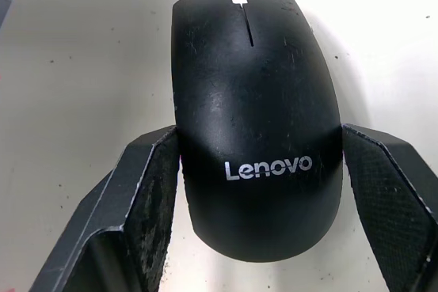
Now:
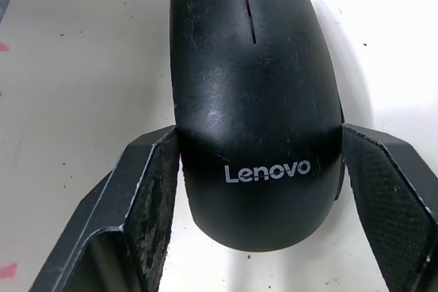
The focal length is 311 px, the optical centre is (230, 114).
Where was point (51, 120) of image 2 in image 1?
[45, 143]
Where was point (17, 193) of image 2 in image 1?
[12, 217]
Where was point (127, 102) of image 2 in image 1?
[120, 122]
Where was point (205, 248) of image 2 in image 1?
[204, 257]
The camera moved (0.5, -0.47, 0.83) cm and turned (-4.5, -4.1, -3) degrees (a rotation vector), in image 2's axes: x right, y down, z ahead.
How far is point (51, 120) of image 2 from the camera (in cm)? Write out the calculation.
Same point in image 1: (45, 143)
Lens distortion: small
Without the rotation = (45, 143) rotated by (4.5, 4.1, 3) degrees = (74, 109)
Shift in x = 74 − 51 = 23 px
Pixels from centre = 74 − 230 = -156 px
Depth = (focal length × move right − pixels from centre × move ahead) / shift = (311 × 0.5 − (-156) × 0.83) / 23 = (155.5 − (-129.48)) / 23 = 284.98 / 23 = 12.4 cm
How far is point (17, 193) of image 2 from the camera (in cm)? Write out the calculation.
Same point in image 1: (12, 217)
Lens distortion: too large to triangulate
Estimated depth ≈ 12.1 cm
